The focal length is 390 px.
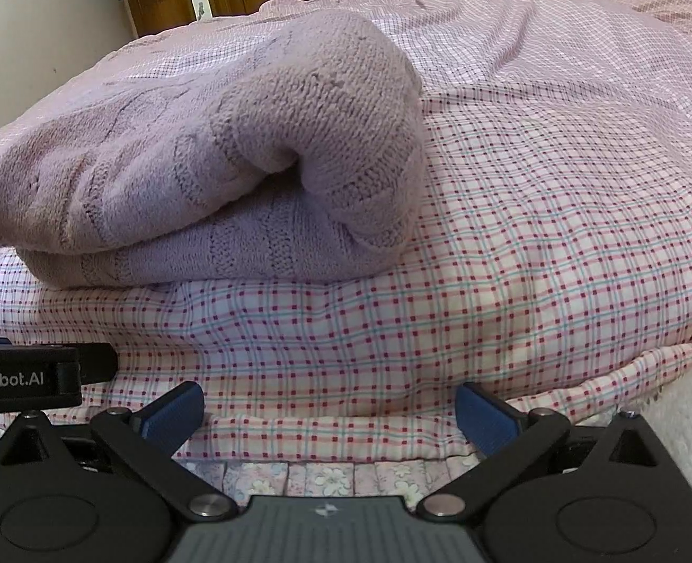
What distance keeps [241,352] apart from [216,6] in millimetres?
3460

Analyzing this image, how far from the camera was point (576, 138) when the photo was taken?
182 mm

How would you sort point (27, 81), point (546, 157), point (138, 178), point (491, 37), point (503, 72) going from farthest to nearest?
1. point (27, 81)
2. point (491, 37)
3. point (503, 72)
4. point (546, 157)
5. point (138, 178)

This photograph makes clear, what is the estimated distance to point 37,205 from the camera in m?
0.121

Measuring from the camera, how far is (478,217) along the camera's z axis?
156 millimetres

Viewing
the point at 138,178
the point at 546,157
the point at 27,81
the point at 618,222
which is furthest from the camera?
the point at 27,81

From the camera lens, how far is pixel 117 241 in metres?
0.129

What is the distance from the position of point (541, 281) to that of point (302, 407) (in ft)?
0.333

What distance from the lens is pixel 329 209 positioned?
0.123m

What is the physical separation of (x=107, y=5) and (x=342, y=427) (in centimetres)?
376.8

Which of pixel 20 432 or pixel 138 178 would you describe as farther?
pixel 138 178

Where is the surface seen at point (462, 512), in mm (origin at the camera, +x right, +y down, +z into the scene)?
(19, 37, 55)

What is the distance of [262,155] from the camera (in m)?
0.108

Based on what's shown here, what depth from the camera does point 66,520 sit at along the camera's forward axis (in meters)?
0.042

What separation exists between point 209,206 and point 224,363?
2.37 inches

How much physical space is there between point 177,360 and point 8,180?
10.6 centimetres

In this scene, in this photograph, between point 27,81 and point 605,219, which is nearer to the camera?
point 605,219

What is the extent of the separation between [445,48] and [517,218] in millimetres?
347

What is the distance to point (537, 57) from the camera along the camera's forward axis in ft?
1.181

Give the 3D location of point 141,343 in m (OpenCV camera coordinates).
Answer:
(-0.086, 0.025, 0.152)

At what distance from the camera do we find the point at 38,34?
5.389ft

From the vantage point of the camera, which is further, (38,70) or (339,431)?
(38,70)

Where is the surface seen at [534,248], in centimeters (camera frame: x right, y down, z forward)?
(7.4, -1.4, 14.5)
